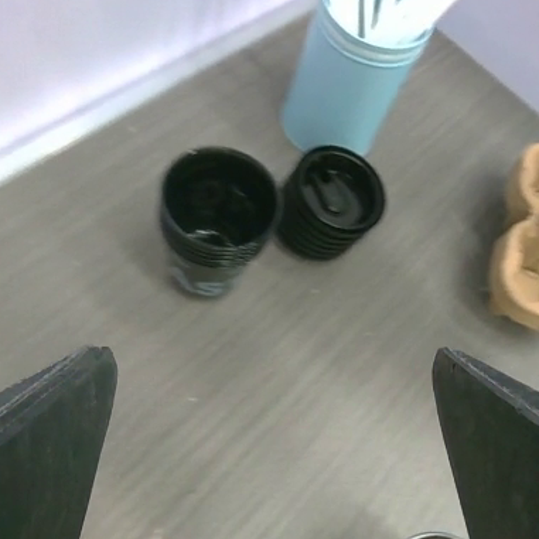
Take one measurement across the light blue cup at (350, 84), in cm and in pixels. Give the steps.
Actual size ≈ 9.7 cm
Endpoints: (299, 63), (392, 102)
Apparent size = √((392 - 299)² + (102 - 63)²) = 101 px
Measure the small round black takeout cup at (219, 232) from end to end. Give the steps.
Actual size ≈ 12.2 cm
Endpoints: (219, 147), (219, 294)
Apparent size = 294 - 147 = 147 px
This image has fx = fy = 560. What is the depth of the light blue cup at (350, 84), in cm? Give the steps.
Distance = focal length × actual size / apparent size = 560 × 9.7 / 101 = 53.8 cm
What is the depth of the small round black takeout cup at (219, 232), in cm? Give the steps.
Distance = focal length × actual size / apparent size = 560 × 12.2 / 147 = 46.5 cm
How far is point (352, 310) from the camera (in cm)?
52.9
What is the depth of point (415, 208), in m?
0.601
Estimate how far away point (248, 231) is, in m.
0.459
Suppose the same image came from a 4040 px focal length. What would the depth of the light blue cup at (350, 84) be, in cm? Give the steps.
Distance = focal length × actual size / apparent size = 4040 × 9.7 / 101 = 388.0 cm
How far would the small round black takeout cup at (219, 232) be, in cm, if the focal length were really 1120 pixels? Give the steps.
Distance = focal length × actual size / apparent size = 1120 × 12.2 / 147 = 93.0 cm
